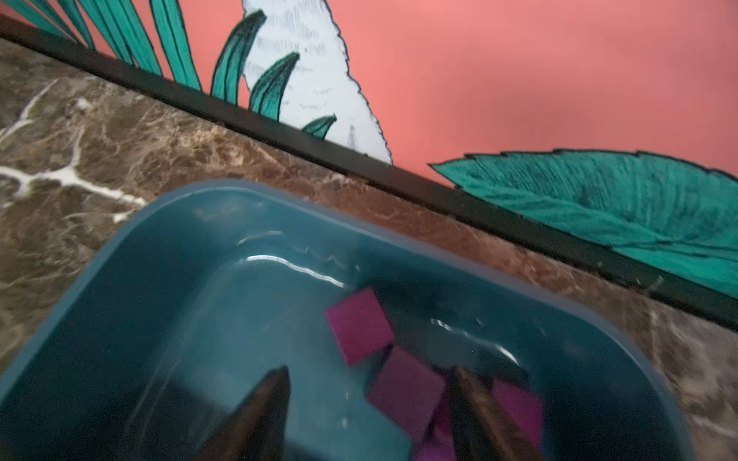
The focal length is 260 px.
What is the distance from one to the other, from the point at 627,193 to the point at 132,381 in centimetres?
32.0

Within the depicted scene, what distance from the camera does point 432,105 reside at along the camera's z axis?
0.182 meters

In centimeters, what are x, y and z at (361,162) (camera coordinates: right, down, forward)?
(-0.4, -6.4, 23.7)

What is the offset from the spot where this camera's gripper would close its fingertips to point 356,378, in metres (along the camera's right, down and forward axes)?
(-0.006, 0.027, 0.058)

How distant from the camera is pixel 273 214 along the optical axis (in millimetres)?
133

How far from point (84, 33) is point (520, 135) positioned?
1.329 feet

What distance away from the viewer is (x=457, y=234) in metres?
0.193

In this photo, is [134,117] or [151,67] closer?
[134,117]

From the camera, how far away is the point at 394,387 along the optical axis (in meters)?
0.127

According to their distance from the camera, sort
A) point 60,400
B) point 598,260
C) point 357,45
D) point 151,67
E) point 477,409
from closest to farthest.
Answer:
point 477,409 → point 60,400 → point 357,45 → point 598,260 → point 151,67

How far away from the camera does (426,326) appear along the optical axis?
164mm

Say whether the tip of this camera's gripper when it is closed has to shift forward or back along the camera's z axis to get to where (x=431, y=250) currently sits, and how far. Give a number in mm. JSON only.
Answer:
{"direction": "forward", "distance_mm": 22}

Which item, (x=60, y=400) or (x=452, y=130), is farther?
(x=452, y=130)

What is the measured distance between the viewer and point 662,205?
176 mm

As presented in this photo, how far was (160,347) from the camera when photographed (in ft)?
0.474

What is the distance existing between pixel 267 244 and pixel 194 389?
0.085 m

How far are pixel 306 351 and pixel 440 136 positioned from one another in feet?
0.560

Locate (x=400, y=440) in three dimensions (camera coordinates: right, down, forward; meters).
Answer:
(0.020, 0.106, 0.144)

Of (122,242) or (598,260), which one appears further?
(598,260)

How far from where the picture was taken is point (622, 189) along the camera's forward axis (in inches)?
7.01

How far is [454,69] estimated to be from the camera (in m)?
0.157

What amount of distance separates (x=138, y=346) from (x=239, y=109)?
20.8 centimetres

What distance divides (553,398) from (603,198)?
137 millimetres

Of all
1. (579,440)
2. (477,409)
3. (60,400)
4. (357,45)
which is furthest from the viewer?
(357,45)

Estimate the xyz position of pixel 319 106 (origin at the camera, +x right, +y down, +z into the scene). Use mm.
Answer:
(-39, -103, 219)

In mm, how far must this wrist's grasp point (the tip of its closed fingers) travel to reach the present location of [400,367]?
40

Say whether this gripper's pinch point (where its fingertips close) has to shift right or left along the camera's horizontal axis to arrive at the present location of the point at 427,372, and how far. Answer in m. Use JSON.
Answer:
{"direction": "right", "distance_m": 0.031}
